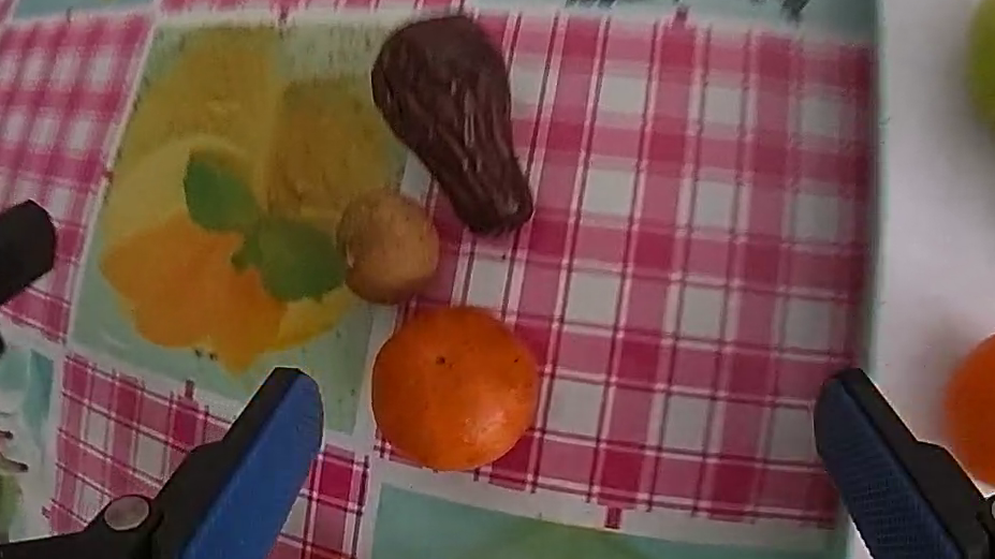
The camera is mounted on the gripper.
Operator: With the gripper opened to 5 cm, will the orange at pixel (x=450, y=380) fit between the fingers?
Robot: yep
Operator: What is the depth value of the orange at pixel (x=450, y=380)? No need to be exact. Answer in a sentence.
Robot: The range from the camera to the orange at pixel (x=450, y=380) is 12 cm.
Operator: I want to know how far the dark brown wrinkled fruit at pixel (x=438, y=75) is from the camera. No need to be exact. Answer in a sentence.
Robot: Looking through the camera, the dark brown wrinkled fruit at pixel (x=438, y=75) is about 14 cm away.
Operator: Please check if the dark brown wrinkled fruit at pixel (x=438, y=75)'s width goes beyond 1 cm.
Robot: yep
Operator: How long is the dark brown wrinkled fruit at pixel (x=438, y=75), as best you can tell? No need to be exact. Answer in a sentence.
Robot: The length of the dark brown wrinkled fruit at pixel (x=438, y=75) is about 5 cm.
